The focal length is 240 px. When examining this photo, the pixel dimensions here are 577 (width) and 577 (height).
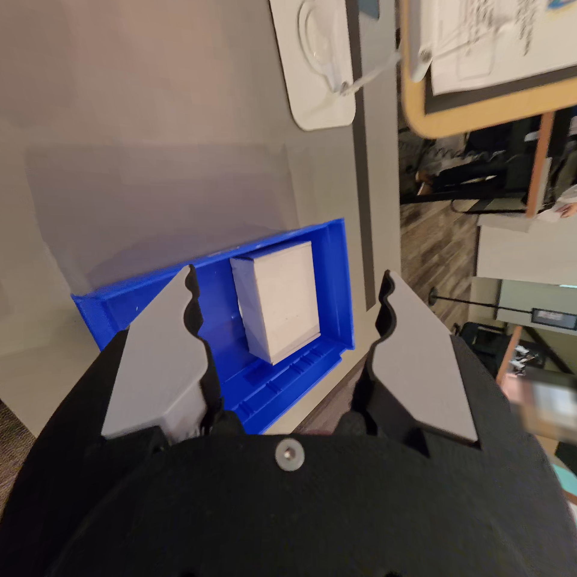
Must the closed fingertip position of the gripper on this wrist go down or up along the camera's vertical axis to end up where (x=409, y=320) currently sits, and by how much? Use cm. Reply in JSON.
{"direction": "down", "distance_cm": 2.7}

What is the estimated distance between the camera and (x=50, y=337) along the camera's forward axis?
0.740ft

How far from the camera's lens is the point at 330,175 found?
44.3 centimetres

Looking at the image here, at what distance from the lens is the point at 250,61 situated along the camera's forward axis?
31.0 cm

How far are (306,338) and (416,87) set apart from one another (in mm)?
351

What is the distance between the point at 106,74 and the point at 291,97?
0.233 metres

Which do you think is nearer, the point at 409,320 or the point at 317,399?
the point at 409,320

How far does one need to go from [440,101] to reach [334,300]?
0.914 feet

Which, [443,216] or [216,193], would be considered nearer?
[216,193]

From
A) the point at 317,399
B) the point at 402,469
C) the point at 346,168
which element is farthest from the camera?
the point at 317,399

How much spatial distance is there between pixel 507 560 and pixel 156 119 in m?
0.353

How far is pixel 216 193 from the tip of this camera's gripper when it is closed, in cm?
21.0

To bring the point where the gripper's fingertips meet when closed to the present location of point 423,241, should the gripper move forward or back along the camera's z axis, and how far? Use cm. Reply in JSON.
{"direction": "forward", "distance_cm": 242.9}

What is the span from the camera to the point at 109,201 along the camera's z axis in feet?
0.784

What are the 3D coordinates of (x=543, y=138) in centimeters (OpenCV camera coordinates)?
(118.0, -69.3, 112.0)

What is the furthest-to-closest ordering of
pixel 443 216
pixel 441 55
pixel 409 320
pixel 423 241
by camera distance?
pixel 443 216 > pixel 423 241 > pixel 441 55 > pixel 409 320

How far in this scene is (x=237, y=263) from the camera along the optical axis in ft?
1.043

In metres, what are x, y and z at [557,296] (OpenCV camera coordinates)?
(4.222, 0.130, 3.806)

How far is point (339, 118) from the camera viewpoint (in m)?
0.429

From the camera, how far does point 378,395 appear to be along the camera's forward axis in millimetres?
68

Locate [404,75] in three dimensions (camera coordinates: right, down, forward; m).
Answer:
(0.132, -0.243, 0.276)

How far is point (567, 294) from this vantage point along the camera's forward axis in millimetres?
3695

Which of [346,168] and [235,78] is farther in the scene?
[346,168]

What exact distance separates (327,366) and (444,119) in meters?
0.355

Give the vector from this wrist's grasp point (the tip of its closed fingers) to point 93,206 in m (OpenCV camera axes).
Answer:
(-0.187, -0.063, 0.079)

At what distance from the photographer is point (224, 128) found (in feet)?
0.992

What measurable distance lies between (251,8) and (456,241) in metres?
3.849
